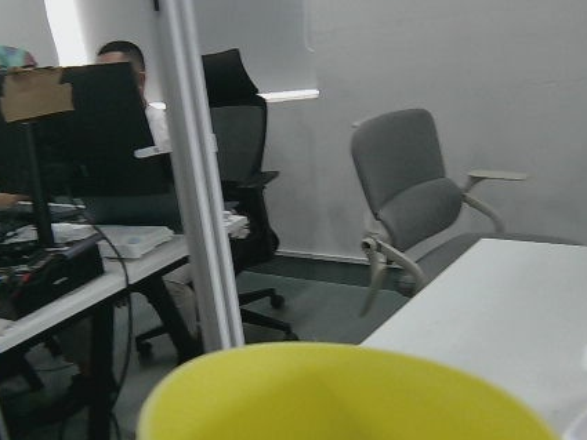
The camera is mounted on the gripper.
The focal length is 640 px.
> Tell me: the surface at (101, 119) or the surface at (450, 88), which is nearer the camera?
The surface at (101, 119).
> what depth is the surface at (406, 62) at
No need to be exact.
246 cm.
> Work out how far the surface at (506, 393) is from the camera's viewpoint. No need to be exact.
12 cm.
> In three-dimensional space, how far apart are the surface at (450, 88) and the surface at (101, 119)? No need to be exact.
142 cm.
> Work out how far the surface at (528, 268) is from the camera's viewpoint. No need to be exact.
107 cm.
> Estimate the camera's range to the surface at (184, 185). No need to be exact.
65 cm.
